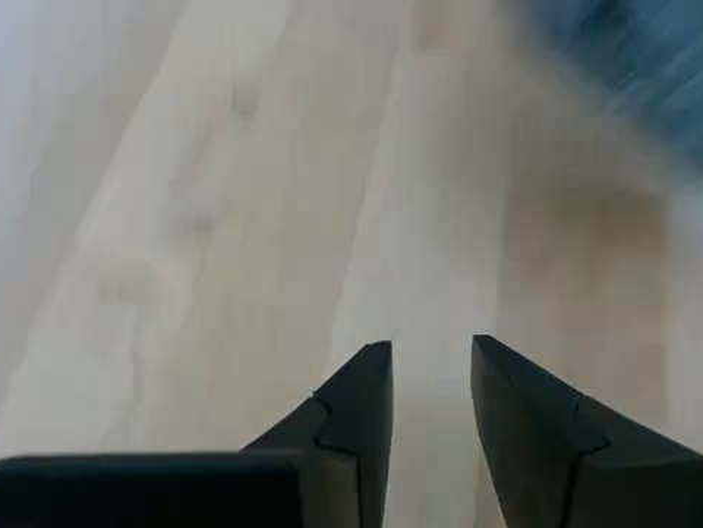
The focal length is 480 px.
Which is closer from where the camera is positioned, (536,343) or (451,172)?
(536,343)

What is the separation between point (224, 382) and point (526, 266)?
0.097 metres

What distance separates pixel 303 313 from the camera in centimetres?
14.6

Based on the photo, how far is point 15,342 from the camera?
15.7cm

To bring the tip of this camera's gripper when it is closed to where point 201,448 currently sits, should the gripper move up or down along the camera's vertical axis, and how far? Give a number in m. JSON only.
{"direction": "down", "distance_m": 0.032}

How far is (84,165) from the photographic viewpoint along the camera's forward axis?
0.592ft

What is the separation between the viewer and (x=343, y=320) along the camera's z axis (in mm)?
143

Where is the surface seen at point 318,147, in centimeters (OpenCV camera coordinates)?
(-1.1, -4.1, 16.8)

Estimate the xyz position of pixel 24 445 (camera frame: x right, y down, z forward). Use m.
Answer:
(-0.096, 0.053, 0.144)

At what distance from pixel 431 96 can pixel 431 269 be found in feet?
0.218

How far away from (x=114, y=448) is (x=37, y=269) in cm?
6.9

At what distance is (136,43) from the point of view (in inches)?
7.90

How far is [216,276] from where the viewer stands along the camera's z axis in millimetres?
155

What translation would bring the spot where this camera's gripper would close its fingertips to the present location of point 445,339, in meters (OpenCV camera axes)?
(0.010, 0.002, 0.028)

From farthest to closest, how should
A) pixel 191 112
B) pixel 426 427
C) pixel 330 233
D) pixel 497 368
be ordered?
pixel 191 112
pixel 330 233
pixel 426 427
pixel 497 368

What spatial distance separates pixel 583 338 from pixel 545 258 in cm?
2.6

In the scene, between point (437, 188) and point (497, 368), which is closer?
point (497, 368)

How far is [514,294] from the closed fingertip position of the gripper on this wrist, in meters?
0.045

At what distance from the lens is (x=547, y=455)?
0.065m

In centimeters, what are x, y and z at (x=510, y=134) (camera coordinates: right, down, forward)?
(5.4, -4.4, 15.9)

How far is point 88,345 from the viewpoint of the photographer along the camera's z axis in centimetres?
15.3

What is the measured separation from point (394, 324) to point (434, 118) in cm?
7.5

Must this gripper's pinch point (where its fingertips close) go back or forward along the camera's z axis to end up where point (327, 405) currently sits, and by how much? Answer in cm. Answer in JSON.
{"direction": "back", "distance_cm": 3.6}

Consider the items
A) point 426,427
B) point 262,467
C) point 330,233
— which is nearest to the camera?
point 262,467

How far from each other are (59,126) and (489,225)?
166 mm

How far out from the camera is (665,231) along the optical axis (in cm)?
13.8

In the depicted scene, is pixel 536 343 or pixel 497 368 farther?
pixel 536 343
